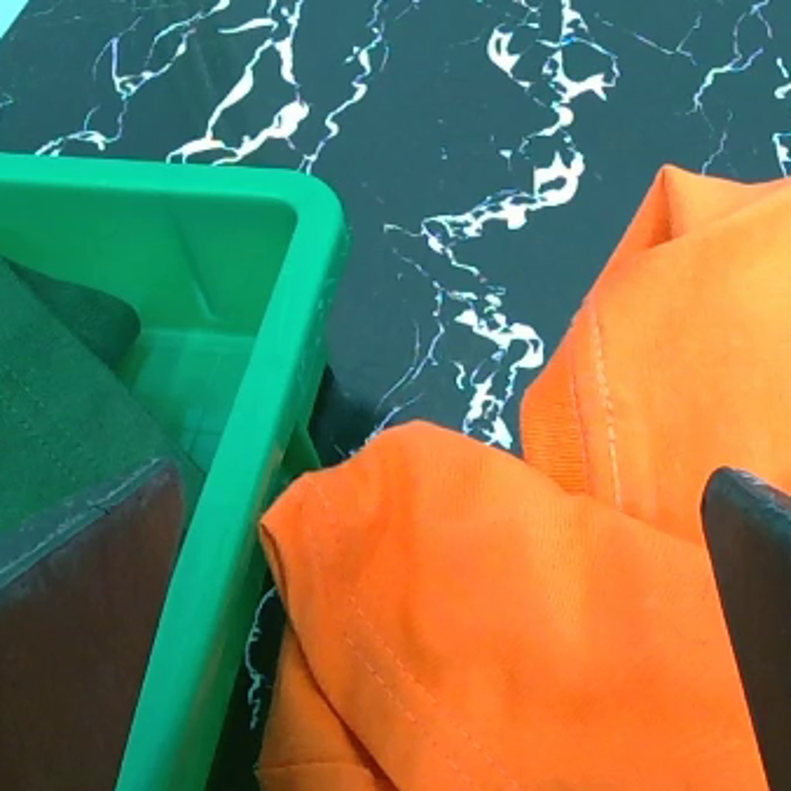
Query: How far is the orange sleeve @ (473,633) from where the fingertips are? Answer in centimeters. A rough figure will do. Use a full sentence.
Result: The orange sleeve @ (473,633) sits 6 centimeters from the gripper's fingertips.
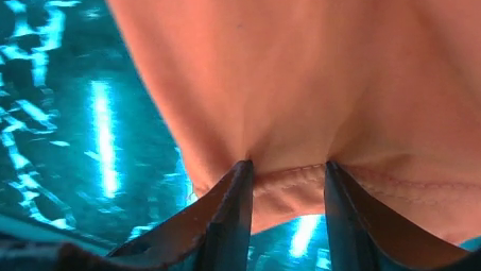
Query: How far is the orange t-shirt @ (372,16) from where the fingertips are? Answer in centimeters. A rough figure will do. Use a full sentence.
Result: The orange t-shirt @ (372,16) sits 6 centimeters from the gripper's fingertips.
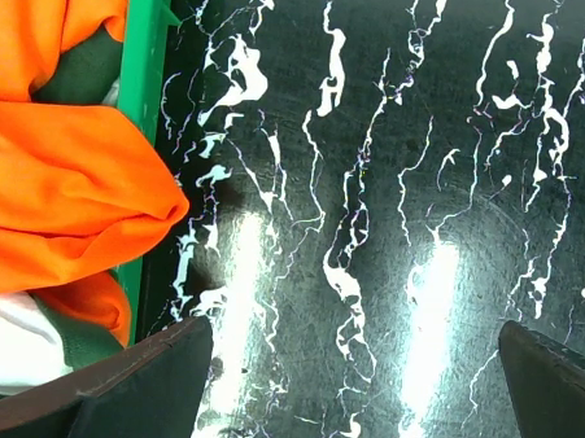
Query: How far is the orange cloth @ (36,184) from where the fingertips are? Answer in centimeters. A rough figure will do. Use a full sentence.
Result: The orange cloth @ (36,184) sits 16 centimeters from the gripper's fingertips.
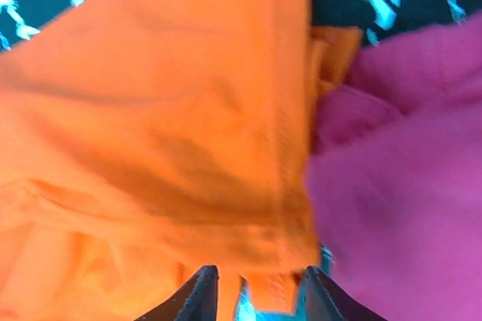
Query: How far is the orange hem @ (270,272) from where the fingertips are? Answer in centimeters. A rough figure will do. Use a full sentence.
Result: The orange hem @ (270,272) sits 4 centimeters from the gripper's fingertips.
